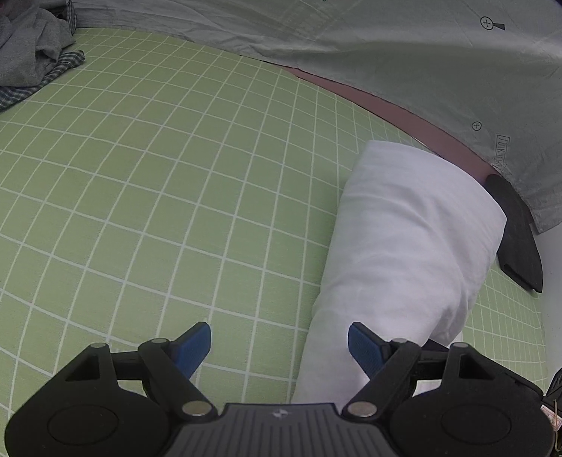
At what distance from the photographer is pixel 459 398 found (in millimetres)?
51

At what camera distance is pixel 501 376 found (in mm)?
60

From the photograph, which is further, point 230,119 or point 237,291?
point 230,119

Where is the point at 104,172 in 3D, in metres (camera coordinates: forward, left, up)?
(0.235, 0.173, 0.060)

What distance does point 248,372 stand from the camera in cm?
19.7

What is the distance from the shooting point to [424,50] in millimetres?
392

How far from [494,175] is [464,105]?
0.23 m

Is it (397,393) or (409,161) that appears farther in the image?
(409,161)

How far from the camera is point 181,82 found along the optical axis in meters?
0.35

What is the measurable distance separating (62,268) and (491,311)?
23.84 inches

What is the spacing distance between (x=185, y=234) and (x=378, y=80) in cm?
47.4

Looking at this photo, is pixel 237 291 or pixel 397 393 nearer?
pixel 397 393

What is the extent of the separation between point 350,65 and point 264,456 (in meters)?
0.57

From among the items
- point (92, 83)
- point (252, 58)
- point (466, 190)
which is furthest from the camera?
point (252, 58)

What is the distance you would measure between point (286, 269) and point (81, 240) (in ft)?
0.62

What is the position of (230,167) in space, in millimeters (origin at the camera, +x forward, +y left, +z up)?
(297, 54, 67)

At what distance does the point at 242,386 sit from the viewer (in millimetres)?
189

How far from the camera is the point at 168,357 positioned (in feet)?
0.26

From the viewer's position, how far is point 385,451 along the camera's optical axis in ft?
0.13

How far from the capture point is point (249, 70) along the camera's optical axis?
0.43m

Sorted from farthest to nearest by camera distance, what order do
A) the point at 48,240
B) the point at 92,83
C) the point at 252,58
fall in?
the point at 252,58 → the point at 92,83 → the point at 48,240

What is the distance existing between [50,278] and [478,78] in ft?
2.40

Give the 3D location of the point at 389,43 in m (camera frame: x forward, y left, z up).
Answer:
(0.396, -0.192, 0.338)
